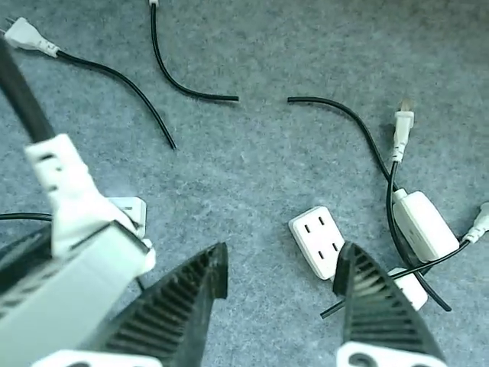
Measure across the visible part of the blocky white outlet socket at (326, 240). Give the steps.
Real size ≈ 3.2 cm
Edge pixels: (303, 253), (340, 233)
Apparent size = √((340 - 303)² + (253 - 233)²) = 42 px
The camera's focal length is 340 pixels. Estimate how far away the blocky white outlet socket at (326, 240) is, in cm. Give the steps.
Distance = focal length × real size / apparent size = 340 × 3.2 / 42 = 25.9 cm
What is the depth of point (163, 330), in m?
0.09
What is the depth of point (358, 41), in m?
0.31
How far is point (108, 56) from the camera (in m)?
0.30
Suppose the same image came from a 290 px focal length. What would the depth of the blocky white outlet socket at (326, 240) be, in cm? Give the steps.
Distance = focal length × real size / apparent size = 290 × 3.2 / 42 = 22.1 cm
